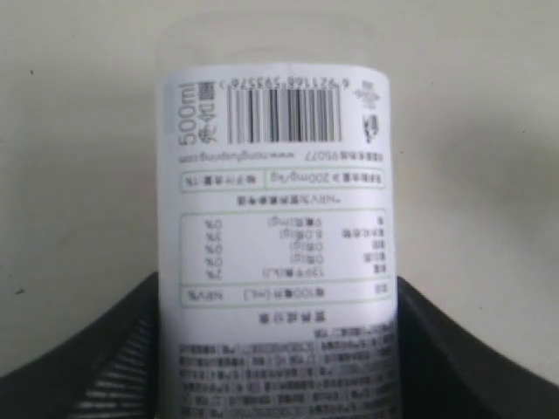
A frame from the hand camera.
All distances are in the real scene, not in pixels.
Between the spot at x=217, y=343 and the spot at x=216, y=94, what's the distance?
Best guess: 56 mm.
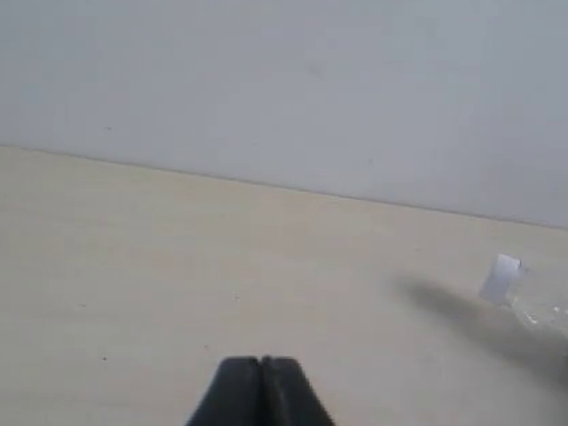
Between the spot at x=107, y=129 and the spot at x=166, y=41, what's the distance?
Best guess: 101 mm.
